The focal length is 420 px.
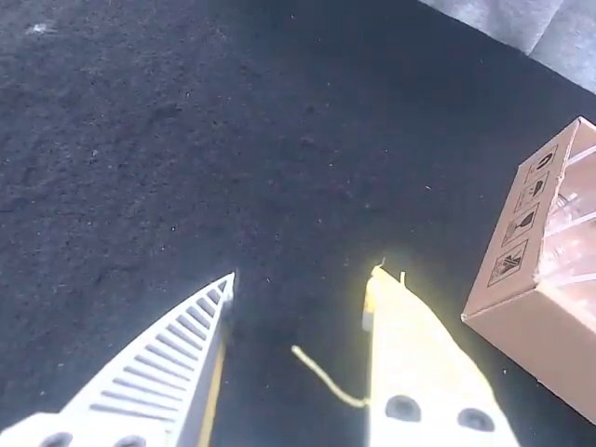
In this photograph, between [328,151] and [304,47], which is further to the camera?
[304,47]

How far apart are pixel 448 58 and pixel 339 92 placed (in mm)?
125

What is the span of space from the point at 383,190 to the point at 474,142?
0.326 ft

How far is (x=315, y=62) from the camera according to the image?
0.295 m

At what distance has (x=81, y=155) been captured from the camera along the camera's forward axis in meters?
0.206

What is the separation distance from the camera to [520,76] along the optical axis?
371mm

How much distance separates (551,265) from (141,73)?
273 mm

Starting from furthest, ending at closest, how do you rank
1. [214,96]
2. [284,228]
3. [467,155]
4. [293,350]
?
[467,155] → [214,96] → [284,228] → [293,350]

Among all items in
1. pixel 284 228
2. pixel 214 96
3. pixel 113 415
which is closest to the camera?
pixel 113 415

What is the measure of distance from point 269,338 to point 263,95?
0.151 m

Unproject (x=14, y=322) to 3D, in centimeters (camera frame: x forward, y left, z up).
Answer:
(16.2, 10.5, -4.0)

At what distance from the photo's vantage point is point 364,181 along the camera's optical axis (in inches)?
10.02

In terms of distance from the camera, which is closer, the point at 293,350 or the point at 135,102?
the point at 293,350

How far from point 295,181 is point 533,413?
169 mm

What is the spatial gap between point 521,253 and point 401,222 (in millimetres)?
63

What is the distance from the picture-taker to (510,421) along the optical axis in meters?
0.204

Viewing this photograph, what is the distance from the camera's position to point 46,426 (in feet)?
0.230

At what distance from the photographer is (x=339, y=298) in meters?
0.210

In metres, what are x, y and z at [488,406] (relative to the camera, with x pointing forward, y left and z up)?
(0.079, -0.037, -0.035)

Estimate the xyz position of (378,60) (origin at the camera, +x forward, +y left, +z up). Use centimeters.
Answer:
(31.9, -6.8, 11.9)

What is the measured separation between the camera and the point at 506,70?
0.369 metres

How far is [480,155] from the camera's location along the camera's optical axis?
0.300 meters

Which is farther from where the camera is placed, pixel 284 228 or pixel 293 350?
pixel 284 228
